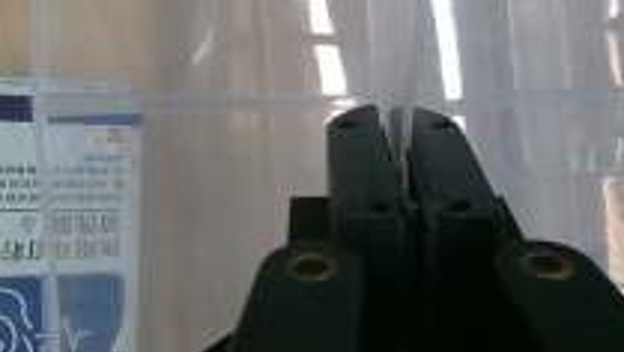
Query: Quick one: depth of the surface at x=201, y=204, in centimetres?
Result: The surface at x=201, y=204 sits about 28.7 cm away.
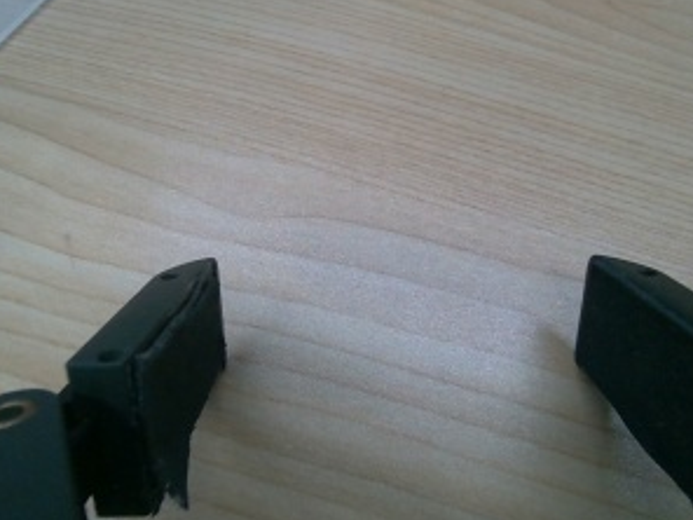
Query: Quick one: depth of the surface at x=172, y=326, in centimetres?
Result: The surface at x=172, y=326 sits about 6.9 cm away.
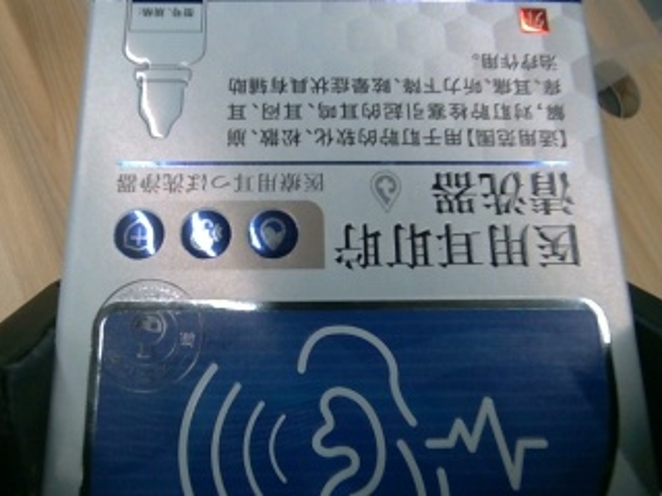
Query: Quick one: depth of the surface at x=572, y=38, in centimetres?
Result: The surface at x=572, y=38 sits about 8.2 cm away.
